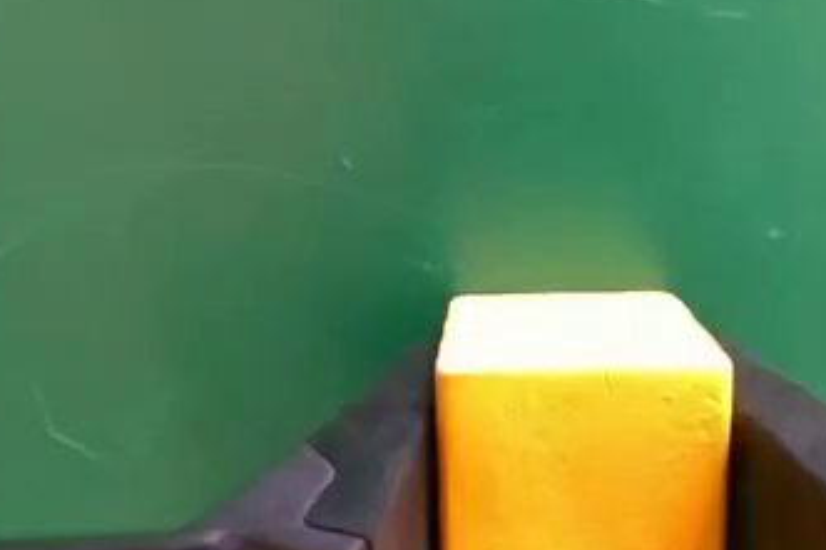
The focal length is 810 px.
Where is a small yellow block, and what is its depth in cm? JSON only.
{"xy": [583, 454], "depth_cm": 7.8}
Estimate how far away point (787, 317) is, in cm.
10.1
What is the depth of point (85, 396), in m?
0.104
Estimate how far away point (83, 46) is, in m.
0.095
